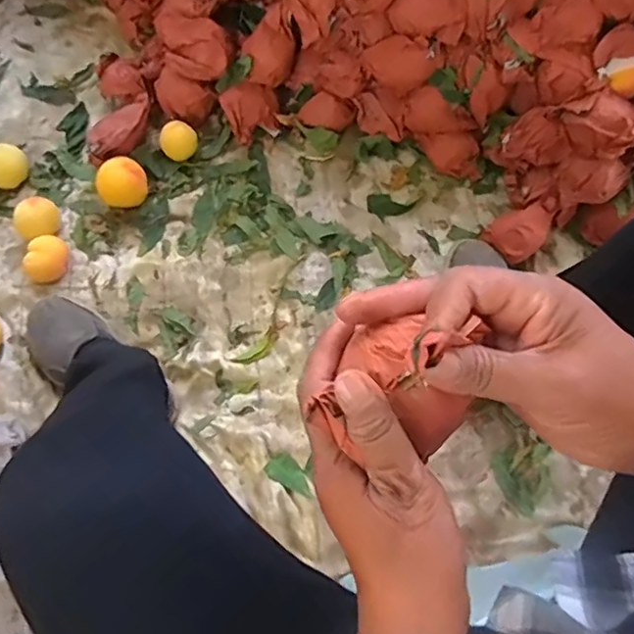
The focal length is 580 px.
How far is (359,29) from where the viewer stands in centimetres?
80.9

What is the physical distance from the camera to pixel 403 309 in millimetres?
277

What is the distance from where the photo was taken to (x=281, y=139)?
0.904 metres

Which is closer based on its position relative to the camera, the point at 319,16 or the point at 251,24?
the point at 319,16

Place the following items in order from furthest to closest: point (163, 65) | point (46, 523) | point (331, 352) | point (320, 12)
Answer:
point (163, 65), point (320, 12), point (46, 523), point (331, 352)

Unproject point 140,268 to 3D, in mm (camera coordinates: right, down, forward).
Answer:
(-255, -70, 836)

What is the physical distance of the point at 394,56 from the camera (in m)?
0.807

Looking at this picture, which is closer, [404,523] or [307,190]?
[404,523]

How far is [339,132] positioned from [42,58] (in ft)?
1.700

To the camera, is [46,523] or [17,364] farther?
[17,364]

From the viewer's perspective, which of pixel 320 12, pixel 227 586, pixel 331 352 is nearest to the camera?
pixel 331 352

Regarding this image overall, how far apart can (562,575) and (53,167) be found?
2.774 feet

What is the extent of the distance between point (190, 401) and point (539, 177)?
578mm

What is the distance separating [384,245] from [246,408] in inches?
12.11

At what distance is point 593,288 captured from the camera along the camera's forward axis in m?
0.469

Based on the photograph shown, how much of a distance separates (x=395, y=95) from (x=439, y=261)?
0.252 metres

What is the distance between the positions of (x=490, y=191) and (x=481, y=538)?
494 mm

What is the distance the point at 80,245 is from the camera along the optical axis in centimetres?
84.5

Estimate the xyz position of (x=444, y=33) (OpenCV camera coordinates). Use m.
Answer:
(0.176, -0.392, 0.793)

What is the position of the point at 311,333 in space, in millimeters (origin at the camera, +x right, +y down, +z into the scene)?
(-8, 22, 816)

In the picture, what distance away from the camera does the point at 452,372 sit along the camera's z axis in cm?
25.2

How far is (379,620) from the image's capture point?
239mm

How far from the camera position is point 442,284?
259mm
